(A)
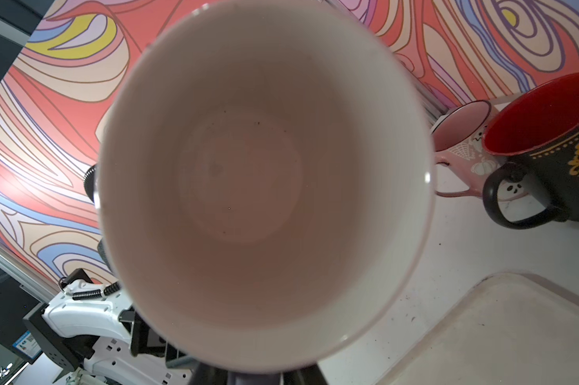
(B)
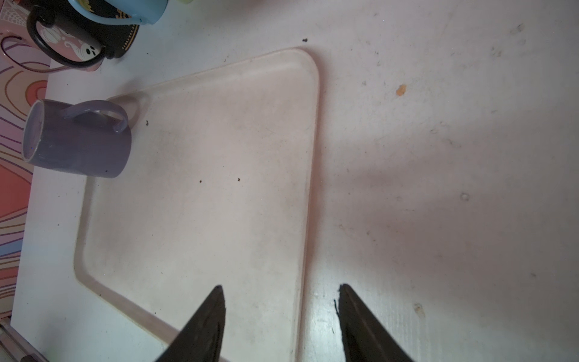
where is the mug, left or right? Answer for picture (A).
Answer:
Right
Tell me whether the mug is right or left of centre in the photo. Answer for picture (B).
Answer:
Left
